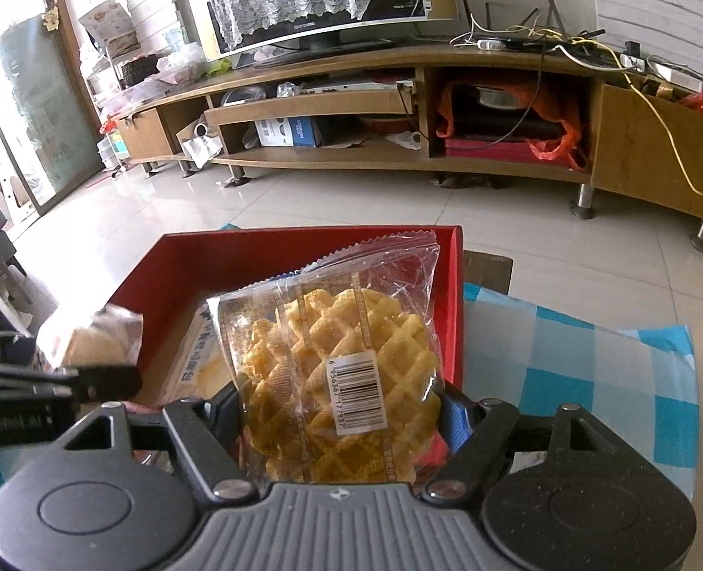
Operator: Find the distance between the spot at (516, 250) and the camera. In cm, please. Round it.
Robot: 73 centimeters from the camera.
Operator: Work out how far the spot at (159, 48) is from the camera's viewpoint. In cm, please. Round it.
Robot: The spot at (159, 48) sits about 131 centimeters away.
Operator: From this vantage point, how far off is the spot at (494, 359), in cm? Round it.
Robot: About 25 centimeters.
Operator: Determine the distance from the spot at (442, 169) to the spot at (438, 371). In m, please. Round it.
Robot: I'd say 0.80 meters.
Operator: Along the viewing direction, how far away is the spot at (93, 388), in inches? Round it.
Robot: It's roughly 5 inches from the lens.
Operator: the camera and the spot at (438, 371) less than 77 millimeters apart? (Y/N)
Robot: N.
